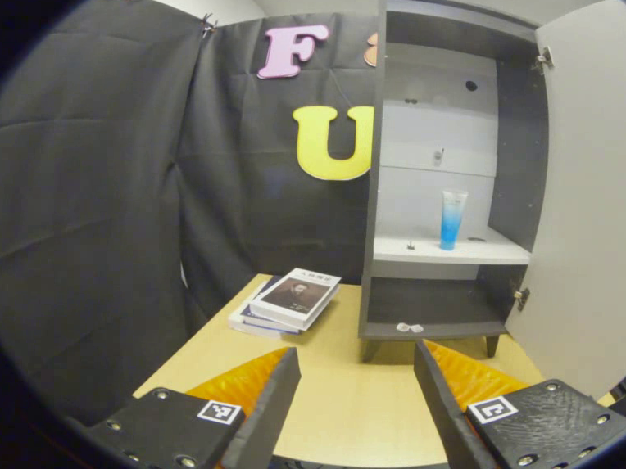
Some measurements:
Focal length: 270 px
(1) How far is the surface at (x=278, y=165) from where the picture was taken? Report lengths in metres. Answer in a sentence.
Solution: The surface at (x=278, y=165) has a depth from the camera of 0.983 metres.
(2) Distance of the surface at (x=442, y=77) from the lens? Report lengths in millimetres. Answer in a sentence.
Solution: The distance from the camera to the surface at (x=442, y=77) is 595 millimetres.
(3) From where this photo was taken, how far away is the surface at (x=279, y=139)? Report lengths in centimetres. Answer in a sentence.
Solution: The z-distance from the camera to the surface at (x=279, y=139) is 96.2 centimetres.
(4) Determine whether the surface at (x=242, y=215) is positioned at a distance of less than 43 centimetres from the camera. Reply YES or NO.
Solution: NO.
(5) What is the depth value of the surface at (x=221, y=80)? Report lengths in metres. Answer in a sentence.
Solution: Measured from the camera, the surface at (x=221, y=80) is 0.928 metres away.
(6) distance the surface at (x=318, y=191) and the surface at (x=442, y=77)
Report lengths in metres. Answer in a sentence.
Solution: The real-world distance between the surface at (x=318, y=191) and the surface at (x=442, y=77) is approximately 0.645 metres.
